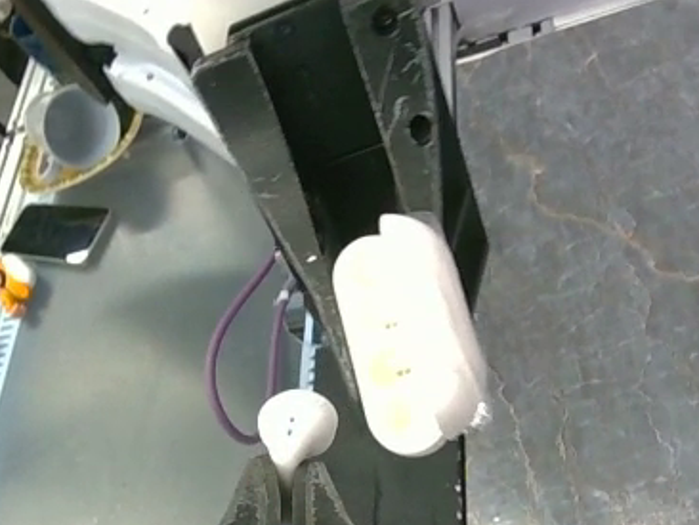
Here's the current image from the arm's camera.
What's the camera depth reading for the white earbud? I'd estimate 5.7 in.
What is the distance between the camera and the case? Approximately 8.3 in.
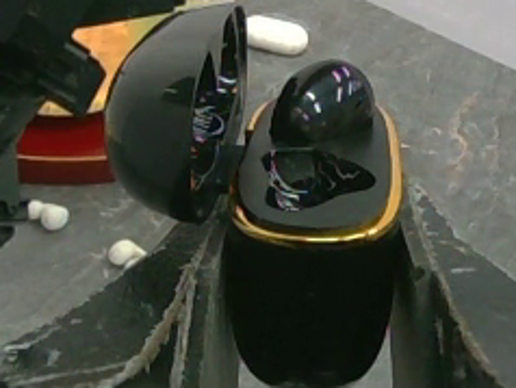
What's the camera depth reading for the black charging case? I'd estimate 4.5 in.
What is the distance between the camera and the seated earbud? Approximately 5.0 in.
